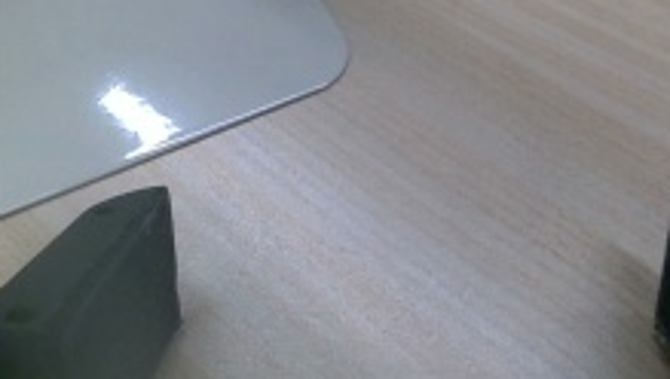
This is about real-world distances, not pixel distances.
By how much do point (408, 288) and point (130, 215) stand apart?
0.05 m

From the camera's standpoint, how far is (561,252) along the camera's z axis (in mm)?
108

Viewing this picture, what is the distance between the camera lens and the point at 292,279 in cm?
10.8

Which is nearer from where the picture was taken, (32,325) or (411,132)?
(32,325)

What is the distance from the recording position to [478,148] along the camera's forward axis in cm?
11.8

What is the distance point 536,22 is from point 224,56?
62 mm

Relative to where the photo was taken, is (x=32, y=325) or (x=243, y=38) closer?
(x=32, y=325)

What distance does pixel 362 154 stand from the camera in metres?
0.12

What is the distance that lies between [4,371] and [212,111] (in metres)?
0.07

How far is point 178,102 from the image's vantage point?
12.6 cm

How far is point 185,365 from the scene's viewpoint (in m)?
0.10

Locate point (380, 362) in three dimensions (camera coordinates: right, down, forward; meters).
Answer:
(0.007, 0.026, 0.100)

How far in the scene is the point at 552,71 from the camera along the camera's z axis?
0.13 meters

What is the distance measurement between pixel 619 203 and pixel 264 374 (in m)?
0.07

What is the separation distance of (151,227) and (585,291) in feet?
0.22

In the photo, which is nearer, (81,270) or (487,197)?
(81,270)

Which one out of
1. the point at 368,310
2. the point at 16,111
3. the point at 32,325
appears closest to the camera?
the point at 32,325

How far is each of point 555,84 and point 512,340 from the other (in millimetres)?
51

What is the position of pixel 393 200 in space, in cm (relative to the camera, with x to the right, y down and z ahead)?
(1.0, 0.2, 11.4)

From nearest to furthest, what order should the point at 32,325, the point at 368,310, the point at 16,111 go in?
the point at 32,325
the point at 368,310
the point at 16,111

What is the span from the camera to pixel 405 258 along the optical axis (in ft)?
0.36

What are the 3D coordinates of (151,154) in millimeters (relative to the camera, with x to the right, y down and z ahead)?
(-33, -6, 120)

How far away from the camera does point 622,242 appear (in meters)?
0.11
